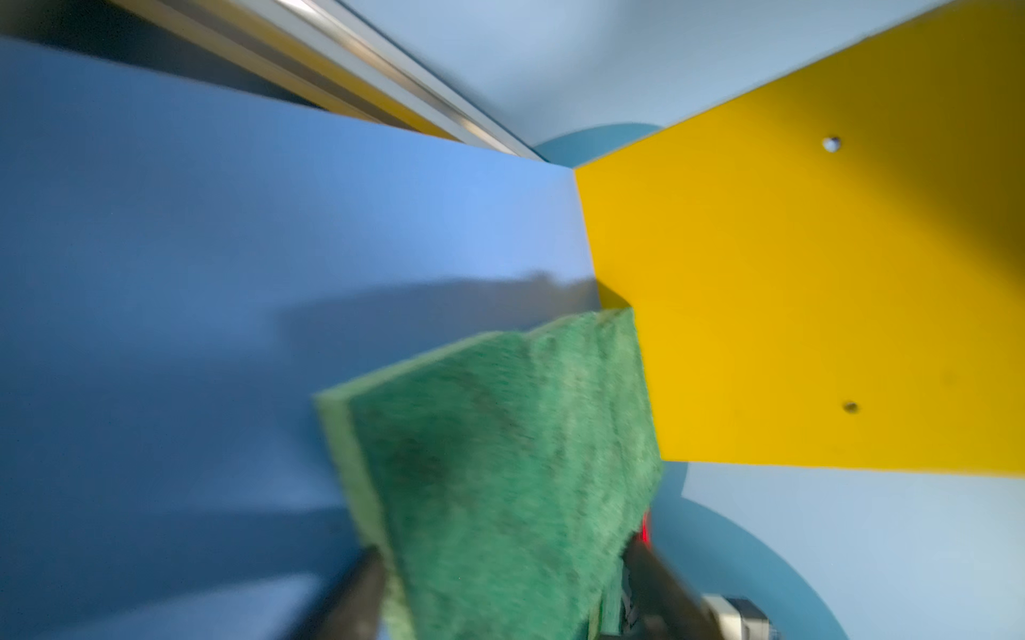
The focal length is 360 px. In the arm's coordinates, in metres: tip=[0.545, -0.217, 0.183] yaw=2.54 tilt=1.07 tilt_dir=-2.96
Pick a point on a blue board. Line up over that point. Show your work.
Blue board: at (222, 249)
Where the gripper would land: (461, 551)
Offset right in the image ~ -0.060 m
Offset up in the image ~ 0.067 m
Image right, in the arm's axes = (cos(yaw), sin(yaw)) = (cos(2.54), sin(2.54)) = (-0.824, 0.566)
Image up, in the arm's axes = (-sin(yaw), cos(yaw)) = (-0.566, -0.824)
Move = offset right * image right + offset up * image up = -0.060 * (-0.824, 0.566) + 0.067 * (-0.566, -0.824) = (0.012, -0.089) m
New position = tip + move = (0.545, -0.217) + (0.012, -0.089) = (0.557, -0.306) m
Distance to move = sqrt(0.012**2 + (-0.089)**2) = 0.090 m
Lined up before moving (within 0.02 m)? 0.090 >= 0.02, so no
